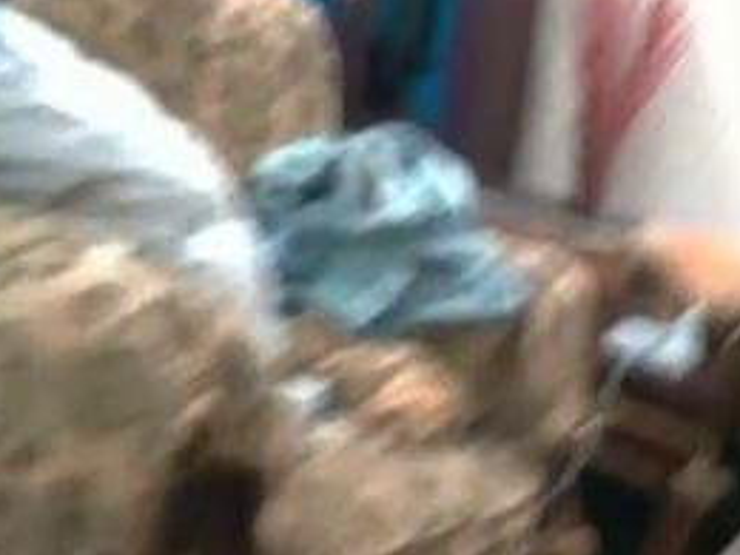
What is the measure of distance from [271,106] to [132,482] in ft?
3.688

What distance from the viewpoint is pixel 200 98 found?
5.631 feet

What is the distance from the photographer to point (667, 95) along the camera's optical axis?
2.909 m

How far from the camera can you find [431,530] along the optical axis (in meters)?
1.194

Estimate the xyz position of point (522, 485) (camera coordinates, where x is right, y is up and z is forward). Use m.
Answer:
(0.239, -0.242, 1.409)

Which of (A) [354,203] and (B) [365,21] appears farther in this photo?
(B) [365,21]

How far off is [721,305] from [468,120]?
0.998 meters

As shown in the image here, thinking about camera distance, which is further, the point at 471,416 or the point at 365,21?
the point at 365,21

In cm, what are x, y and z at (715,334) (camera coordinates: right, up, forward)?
(82.9, -10.0, 212.0)

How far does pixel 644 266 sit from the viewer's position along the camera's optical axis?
2.461 meters

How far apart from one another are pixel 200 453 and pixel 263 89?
1058mm

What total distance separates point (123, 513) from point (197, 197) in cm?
39.4

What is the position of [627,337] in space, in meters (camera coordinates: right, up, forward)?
(0.634, -0.109, 2.202)

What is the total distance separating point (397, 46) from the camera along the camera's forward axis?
3085mm

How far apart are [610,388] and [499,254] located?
734mm

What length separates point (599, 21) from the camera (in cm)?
280.6

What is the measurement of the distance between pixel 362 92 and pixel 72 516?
2393mm

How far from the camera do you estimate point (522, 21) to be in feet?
10.125

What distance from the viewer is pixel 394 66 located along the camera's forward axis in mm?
3085

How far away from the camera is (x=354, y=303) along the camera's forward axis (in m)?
1.523
